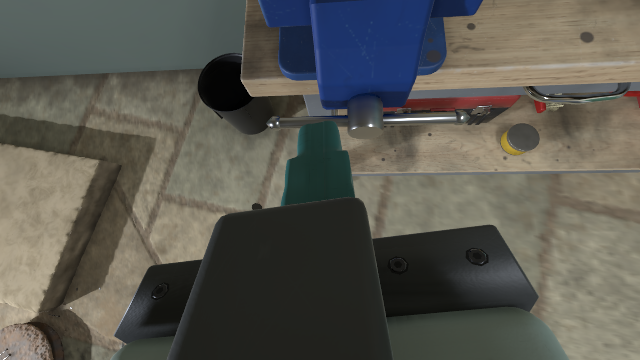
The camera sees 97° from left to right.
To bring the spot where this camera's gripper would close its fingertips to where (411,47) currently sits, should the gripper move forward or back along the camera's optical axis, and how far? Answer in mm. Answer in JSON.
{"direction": "forward", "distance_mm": 38}

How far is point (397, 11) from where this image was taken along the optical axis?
17.4 centimetres

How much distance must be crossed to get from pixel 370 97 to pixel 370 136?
3.2 centimetres

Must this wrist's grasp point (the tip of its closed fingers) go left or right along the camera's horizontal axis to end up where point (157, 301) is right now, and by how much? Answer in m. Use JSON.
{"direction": "left", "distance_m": 0.042}

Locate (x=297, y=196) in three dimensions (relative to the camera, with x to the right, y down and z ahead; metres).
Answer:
(-0.008, 0.006, 0.106)

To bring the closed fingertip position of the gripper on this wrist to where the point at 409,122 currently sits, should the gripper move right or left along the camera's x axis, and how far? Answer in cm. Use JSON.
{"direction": "right", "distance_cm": 7.1}

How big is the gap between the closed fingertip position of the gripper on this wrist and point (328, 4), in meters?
0.087

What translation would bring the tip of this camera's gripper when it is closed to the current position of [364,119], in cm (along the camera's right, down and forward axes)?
(3.3, -2.7, 6.4)

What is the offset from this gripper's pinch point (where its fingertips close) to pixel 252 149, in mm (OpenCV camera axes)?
(-300, -115, 1102)

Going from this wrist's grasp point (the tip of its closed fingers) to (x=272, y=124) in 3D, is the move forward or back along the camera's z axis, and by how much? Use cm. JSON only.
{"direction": "forward", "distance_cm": 8.0}

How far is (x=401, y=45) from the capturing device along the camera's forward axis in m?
0.194

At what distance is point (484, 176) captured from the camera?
1.147m

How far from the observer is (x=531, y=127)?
87.3 centimetres

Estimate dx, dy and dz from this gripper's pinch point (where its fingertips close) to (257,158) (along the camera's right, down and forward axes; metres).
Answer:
(-0.275, -0.075, 1.091)

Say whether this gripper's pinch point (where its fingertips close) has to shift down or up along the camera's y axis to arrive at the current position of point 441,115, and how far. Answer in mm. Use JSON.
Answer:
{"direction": "up", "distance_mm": 32}

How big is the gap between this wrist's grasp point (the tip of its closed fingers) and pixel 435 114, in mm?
119

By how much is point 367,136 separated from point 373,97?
0.104 feet

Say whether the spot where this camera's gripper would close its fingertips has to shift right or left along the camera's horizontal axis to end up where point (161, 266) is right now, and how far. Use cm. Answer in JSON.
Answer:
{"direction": "left", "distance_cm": 4.6}

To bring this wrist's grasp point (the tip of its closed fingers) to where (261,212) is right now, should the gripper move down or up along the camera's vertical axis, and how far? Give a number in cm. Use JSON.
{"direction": "down", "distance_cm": 2.6}

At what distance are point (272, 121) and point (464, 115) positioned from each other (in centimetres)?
15.4
